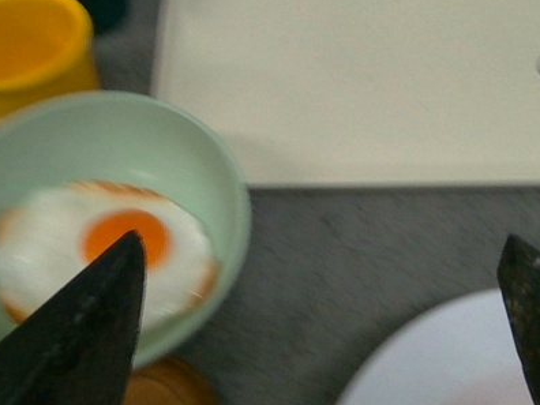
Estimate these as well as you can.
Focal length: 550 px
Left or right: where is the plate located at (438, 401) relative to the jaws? right
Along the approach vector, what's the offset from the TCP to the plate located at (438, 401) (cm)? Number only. 6.2
